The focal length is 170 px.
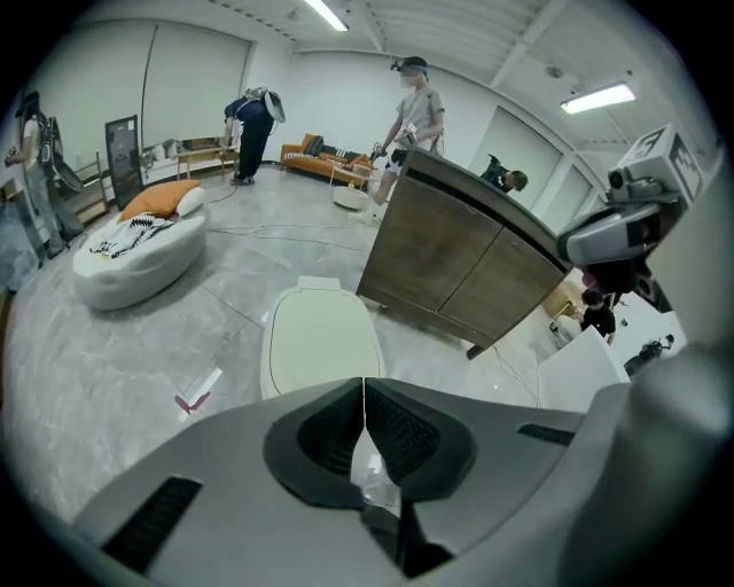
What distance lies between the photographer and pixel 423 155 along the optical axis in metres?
0.418

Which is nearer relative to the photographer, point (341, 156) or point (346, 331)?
point (346, 331)

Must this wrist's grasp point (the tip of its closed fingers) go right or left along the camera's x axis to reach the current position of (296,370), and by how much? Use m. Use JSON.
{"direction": "left", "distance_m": 0.116}

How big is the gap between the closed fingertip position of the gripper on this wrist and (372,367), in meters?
0.205

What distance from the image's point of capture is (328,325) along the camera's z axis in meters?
0.332

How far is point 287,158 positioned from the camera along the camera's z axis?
8.569 feet

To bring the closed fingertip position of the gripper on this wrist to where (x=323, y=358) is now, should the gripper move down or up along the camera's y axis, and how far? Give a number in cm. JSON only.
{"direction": "down", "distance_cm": 5.7}

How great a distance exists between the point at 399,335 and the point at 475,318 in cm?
39.5

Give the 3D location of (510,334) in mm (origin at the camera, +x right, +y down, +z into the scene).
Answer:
(1279, 350, 1225)

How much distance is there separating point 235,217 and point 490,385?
7.423 feet

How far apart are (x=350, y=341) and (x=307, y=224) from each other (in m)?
1.443

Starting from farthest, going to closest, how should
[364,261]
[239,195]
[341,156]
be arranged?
1. [341,156]
2. [239,195]
3. [364,261]

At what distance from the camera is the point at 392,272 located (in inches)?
28.00

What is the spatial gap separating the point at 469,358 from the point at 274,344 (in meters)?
1.058

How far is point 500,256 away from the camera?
53.4 cm

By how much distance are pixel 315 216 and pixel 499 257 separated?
1.630 m

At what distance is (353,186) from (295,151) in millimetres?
1714

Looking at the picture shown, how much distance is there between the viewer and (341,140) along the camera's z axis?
270.4 centimetres

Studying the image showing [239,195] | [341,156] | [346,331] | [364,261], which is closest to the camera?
[346,331]

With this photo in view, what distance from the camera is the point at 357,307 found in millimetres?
386

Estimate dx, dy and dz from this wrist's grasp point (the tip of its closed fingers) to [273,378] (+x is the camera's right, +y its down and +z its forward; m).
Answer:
(-0.146, 0.075, 0.119)

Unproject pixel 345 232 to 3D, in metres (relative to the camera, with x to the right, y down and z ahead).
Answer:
(-0.174, -0.582, 1.558)

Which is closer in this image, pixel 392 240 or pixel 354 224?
pixel 392 240

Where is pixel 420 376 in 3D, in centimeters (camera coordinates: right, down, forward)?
(26.7, 39.5, 76.0)

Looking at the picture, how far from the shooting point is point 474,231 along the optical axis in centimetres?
51.7

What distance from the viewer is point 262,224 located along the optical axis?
1265 millimetres

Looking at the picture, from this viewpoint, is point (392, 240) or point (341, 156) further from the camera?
point (341, 156)
